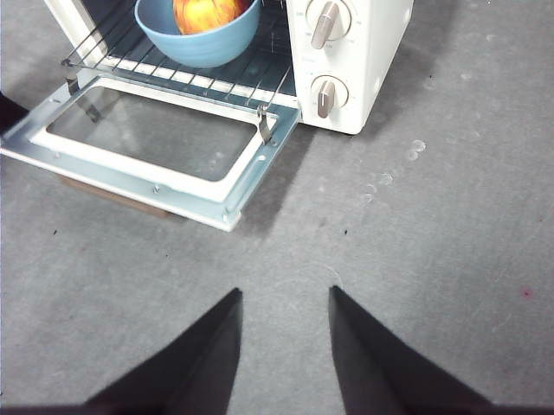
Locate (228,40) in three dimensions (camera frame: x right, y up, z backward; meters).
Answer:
(-0.049, 0.148, -0.349)

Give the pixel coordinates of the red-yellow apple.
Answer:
(206,11)

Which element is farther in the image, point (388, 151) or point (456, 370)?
point (388, 151)

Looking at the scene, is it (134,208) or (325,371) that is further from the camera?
(134,208)

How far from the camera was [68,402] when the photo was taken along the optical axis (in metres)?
0.318

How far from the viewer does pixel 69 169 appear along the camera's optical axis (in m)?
0.369

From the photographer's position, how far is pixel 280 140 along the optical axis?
0.388 meters

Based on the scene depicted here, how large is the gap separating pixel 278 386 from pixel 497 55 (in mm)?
457

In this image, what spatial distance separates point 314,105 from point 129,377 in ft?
1.150

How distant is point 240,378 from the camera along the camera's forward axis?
0.316 metres

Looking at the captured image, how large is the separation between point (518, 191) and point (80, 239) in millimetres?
439

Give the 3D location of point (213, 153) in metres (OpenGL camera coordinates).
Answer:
(-0.081, 0.061, -0.448)

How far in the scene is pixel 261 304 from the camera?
1.135 feet

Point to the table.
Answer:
(416, 242)

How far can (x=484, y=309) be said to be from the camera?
12.78 inches

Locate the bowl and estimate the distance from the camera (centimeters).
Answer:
(196,48), 34.5 centimeters

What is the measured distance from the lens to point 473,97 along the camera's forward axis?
0.450m

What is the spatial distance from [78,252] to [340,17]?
328mm

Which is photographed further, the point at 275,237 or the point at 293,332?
the point at 275,237

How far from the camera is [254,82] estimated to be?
0.429 meters
